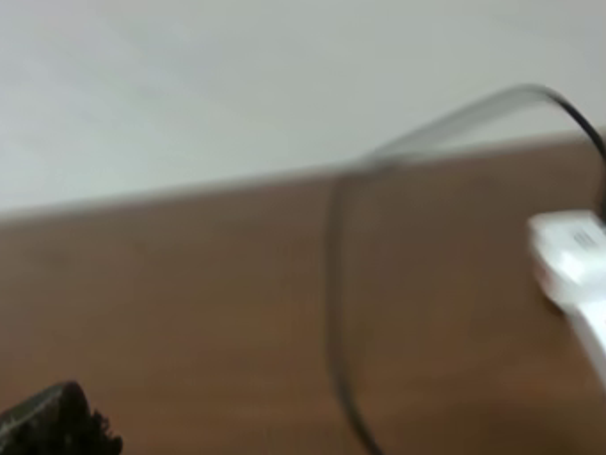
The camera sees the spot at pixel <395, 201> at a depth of 56.2 centimeters.
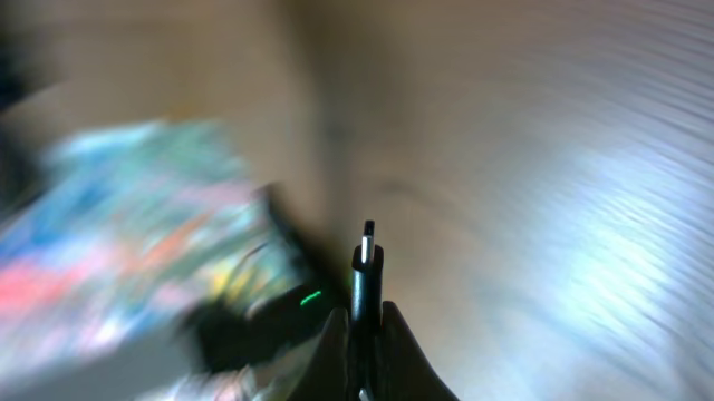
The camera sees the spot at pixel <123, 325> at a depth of 111.5 centimeters.
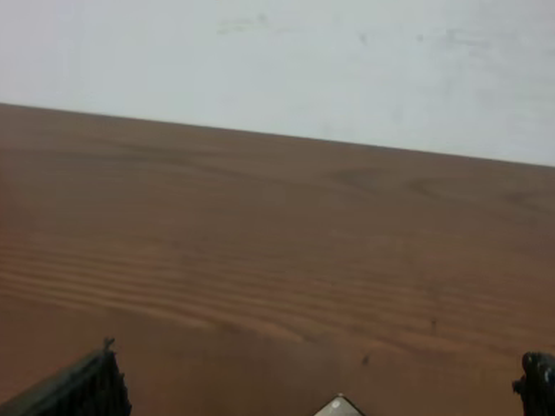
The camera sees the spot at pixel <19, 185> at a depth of 48.2 centimeters.
